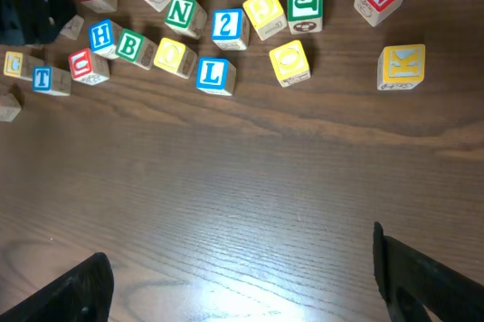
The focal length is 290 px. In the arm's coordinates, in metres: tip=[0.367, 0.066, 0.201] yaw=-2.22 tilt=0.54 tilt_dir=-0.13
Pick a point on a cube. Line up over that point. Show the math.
Cube: pixel (402, 59)
Where the gripper would land: (294, 202)
Gap right in the image ≈ 0.090 m
Gap up in the image ≈ 0.123 m
Image right, in the arm's axes = (cos(yaw), sin(yaw)) = (cos(-2.22), sin(-2.22)) = (-0.605, -0.797)
Image up, in the arm's axes = (-sin(yaw), cos(yaw)) = (0.797, -0.605)
Move = gap right · image right + gap up · image up = 0.090 · (-0.605, -0.797) + 0.123 · (0.797, -0.605) = (0.044, -0.146) m
New position = tip + move = (0.367, 0.066) + (0.044, -0.146) = (0.411, -0.080) m
Distance to move = √(0.044² + (-0.146)²) = 0.152 m
Lined up before the move (within 0.02 m)? 0.152 ≥ 0.02, so no
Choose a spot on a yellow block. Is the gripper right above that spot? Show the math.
Yellow block: pixel (170, 49)
Where the gripper would land: (294, 202)
Gap right in the image ≈ -0.119 m
Gap up in the image ≈ 0.156 m
Image right, in the arm's axes = (cos(yaw), sin(yaw)) = (cos(-2.22), sin(-2.22)) = (-0.605, -0.797)
Image up, in the arm's axes = (-sin(yaw), cos(yaw)) = (0.797, -0.605)
Move = gap right · image right + gap up · image up = -0.119 · (-0.605, -0.797) + 0.156 · (0.797, -0.605) = (0.196, 0.000) m
New position = tip + move = (0.367, 0.066) + (0.196, 0.000) = (0.563, 0.066) m
Distance to move = √(0.196² + 0.000²) = 0.196 m
Lined up (within 0.02 m)? 0.196 ≥ 0.02, so no
